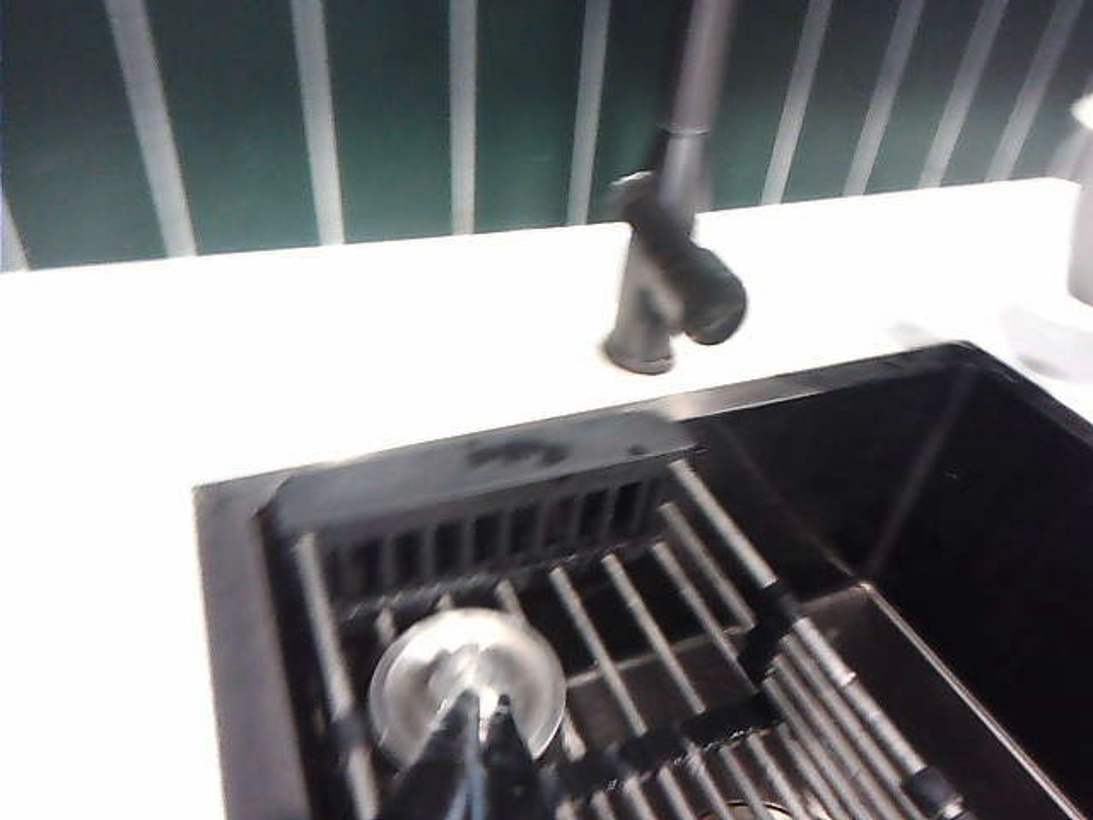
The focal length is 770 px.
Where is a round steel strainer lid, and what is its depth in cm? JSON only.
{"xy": [487, 653], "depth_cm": 36.1}
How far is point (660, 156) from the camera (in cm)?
40.8
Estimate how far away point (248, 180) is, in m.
0.404
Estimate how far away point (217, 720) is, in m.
0.266
